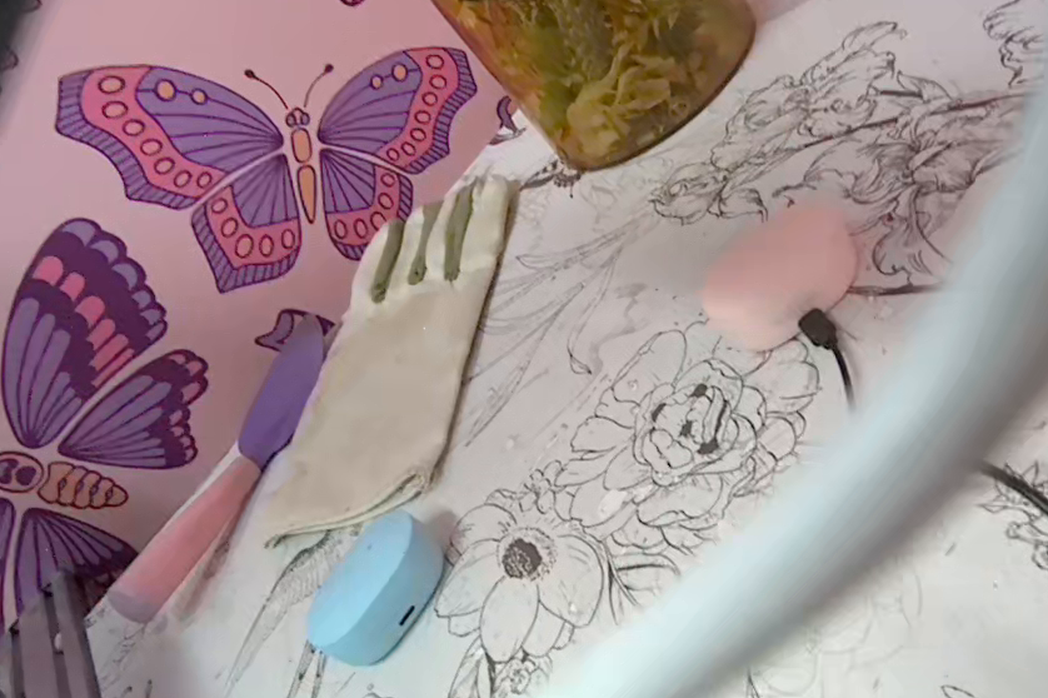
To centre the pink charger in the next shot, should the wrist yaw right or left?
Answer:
Right.
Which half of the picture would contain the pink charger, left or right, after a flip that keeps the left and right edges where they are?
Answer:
Right.
